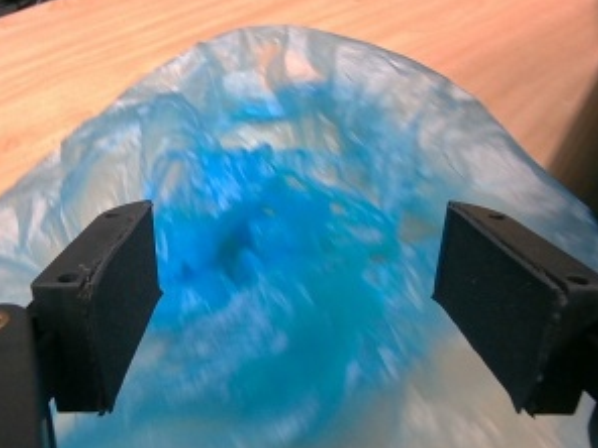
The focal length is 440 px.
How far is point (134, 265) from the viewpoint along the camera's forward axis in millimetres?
90

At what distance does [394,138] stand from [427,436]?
133 millimetres

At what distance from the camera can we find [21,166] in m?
0.273

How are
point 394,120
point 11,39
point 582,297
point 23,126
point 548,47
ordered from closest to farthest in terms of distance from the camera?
1. point 582,297
2. point 394,120
3. point 23,126
4. point 548,47
5. point 11,39

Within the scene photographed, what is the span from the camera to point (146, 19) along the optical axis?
37.3cm

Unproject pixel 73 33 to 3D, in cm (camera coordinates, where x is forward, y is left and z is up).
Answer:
(36.3, 19.5, 16.5)

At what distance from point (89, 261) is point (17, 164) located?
25.2 centimetres

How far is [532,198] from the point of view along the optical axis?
19.3 cm

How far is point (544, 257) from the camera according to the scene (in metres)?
0.082

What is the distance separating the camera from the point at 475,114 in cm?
21.2

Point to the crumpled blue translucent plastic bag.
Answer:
(279,235)

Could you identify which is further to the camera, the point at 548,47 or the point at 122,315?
the point at 548,47

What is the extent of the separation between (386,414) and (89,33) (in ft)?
1.217

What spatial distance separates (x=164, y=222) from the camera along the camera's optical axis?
18.2cm

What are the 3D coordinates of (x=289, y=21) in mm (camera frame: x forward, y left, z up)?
(365, 8, 169)

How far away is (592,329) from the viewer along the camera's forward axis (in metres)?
0.075

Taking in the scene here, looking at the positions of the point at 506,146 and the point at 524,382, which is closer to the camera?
the point at 524,382

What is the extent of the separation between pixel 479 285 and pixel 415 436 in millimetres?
117
